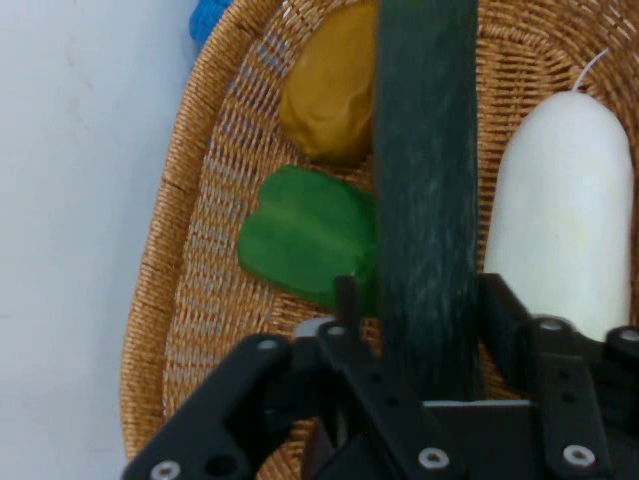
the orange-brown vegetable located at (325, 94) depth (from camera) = 315 millimeters
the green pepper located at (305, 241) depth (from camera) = 288 millimeters
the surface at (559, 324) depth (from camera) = 151 millimeters
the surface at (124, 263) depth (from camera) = 468 millimeters
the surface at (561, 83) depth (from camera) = 309 millimeters
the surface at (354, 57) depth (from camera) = 313 millimeters
